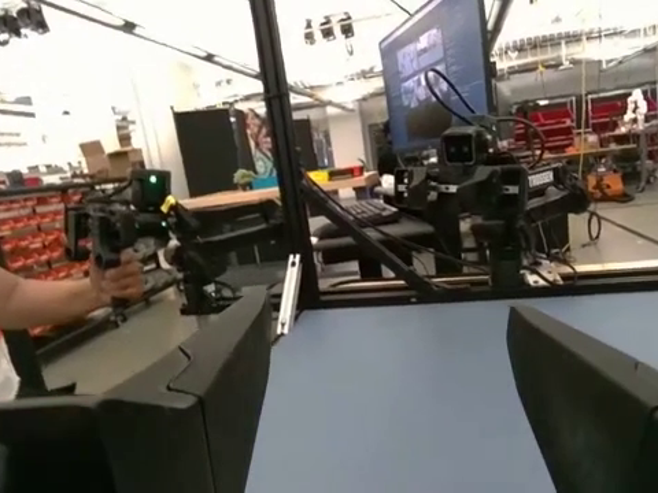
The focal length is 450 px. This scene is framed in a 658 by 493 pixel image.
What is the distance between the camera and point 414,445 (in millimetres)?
428

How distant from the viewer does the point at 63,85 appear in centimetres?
379.3

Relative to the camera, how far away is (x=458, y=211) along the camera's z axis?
2.112 ft

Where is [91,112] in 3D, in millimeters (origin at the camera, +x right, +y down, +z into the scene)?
(-2028, -1145, 3950)

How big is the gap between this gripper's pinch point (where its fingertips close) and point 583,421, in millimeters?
43

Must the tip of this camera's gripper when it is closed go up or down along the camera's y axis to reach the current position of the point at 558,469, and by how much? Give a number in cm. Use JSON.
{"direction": "down", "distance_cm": 2.5}

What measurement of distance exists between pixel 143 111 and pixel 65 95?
641 mm

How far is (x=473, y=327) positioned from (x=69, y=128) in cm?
408.5

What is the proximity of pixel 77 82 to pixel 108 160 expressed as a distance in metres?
0.720

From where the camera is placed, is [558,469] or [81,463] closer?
[81,463]

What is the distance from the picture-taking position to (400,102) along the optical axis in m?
1.634

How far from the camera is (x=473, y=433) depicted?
0.429 meters

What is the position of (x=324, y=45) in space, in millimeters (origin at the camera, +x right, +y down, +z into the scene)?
(-45, -2282, 5078)

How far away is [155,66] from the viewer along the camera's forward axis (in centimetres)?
435.7

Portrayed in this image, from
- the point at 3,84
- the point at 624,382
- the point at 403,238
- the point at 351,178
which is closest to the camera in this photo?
the point at 624,382

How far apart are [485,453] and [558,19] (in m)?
5.495

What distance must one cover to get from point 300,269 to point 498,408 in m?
0.505

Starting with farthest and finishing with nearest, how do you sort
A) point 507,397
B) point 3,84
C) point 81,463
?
1. point 3,84
2. point 507,397
3. point 81,463

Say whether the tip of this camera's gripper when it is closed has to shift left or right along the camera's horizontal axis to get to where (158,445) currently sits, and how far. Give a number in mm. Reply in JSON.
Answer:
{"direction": "left", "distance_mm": 36}

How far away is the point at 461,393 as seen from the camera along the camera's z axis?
50.7 cm

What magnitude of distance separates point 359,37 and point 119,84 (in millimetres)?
2557

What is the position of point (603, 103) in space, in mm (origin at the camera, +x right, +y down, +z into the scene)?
(3034, -1583, 4686)

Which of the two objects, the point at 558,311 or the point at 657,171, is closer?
the point at 558,311

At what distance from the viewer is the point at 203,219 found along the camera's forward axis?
38.12 inches

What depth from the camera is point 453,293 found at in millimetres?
815

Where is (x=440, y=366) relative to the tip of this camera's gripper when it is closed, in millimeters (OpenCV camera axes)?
(131, 140, 473)

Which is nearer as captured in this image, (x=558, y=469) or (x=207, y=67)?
(x=558, y=469)
